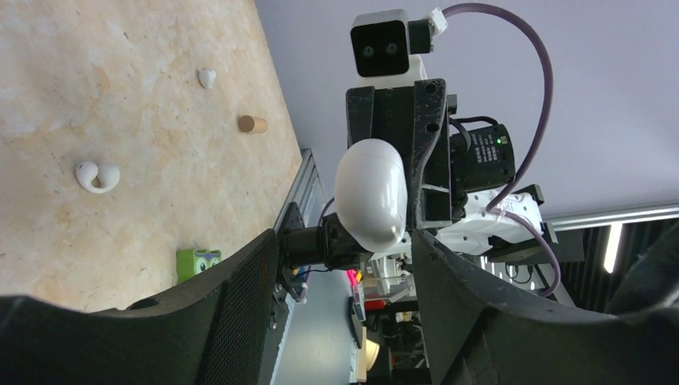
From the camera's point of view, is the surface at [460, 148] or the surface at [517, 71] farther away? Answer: the surface at [517, 71]
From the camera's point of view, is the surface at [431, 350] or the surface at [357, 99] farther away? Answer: the surface at [357, 99]
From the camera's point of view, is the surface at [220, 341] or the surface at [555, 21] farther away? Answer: the surface at [555, 21]
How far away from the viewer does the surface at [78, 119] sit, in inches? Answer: around 10 inches
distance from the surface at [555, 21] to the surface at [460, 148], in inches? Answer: around 20 inches
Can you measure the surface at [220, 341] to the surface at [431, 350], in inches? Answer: around 3 inches
